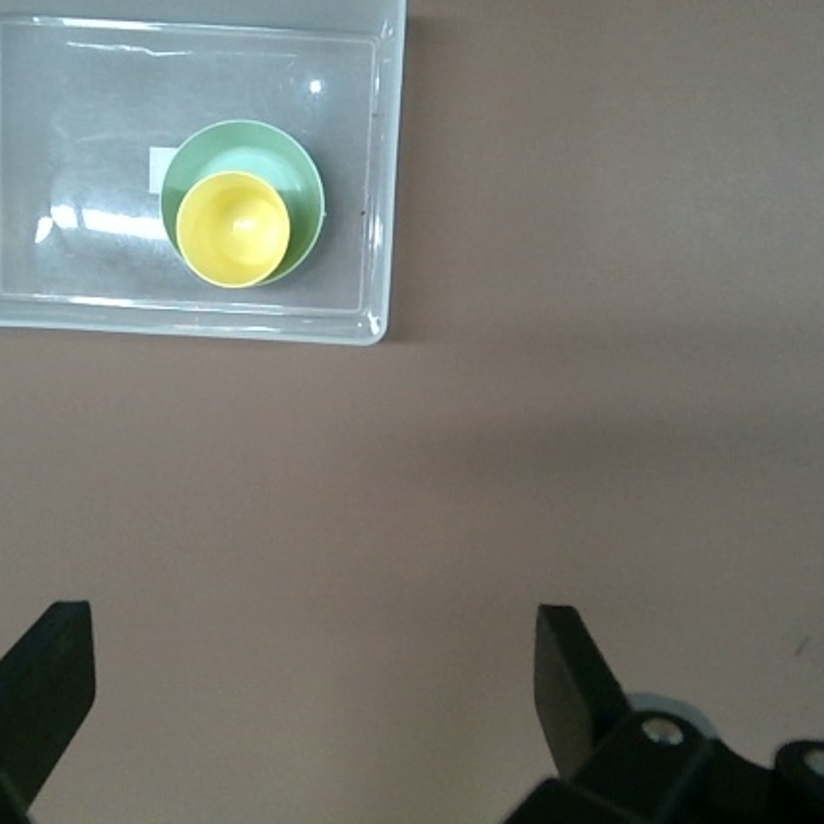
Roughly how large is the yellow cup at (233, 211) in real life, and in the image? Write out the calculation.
Physical size ~ 7.8 cm
Endpoints: (233, 171), (233, 286)
Size in the image = 286 - 171 = 115 px
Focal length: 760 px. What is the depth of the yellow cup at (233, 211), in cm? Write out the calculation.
Depth = focal length * physical size / size in the image = 760 * 7.8 / 115 = 51.5 cm
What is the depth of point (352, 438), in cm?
61.9
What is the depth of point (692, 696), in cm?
65.3
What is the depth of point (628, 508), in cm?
63.0
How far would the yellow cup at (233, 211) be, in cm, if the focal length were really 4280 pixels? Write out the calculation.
Depth = focal length * physical size / size in the image = 4280 * 7.8 / 115 = 290.3 cm
